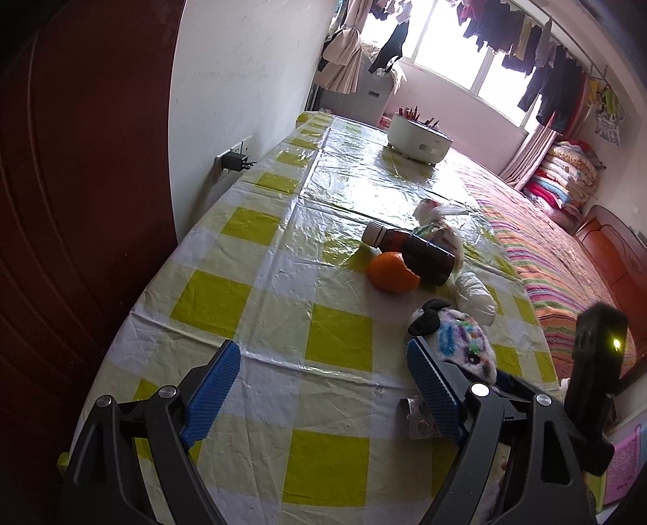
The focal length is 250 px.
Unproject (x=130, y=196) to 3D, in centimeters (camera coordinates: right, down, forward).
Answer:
(-15.8, -6.3, 15.0)

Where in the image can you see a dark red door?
(80,242)

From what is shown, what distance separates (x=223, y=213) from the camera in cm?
26.2

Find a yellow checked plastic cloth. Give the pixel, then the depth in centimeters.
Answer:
[250, 291], 20.4 centimeters

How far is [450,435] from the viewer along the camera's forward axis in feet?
0.210

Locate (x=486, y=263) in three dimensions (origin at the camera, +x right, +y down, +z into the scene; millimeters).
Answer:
(288, -18, 372)

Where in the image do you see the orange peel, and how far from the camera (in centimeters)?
(392, 277), 23.5 centimeters

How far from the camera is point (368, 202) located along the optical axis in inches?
14.89

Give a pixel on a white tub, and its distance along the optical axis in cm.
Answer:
(419, 137), 60.6 cm

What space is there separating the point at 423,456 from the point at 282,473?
0.106 metres

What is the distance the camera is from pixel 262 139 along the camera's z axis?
87.3 cm

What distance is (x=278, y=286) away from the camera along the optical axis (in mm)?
218

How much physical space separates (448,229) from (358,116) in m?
1.978

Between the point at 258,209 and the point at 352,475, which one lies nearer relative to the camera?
the point at 352,475

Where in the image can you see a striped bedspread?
[546, 259]

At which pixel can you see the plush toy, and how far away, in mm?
(457, 343), 166 mm

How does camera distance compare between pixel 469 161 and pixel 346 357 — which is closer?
pixel 346 357

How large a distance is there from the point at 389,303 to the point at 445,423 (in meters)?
0.175

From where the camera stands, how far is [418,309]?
225 mm

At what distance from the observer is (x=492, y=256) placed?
15.89 inches

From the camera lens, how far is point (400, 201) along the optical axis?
420mm

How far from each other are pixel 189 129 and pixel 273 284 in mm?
429

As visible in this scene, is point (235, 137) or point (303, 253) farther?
point (235, 137)
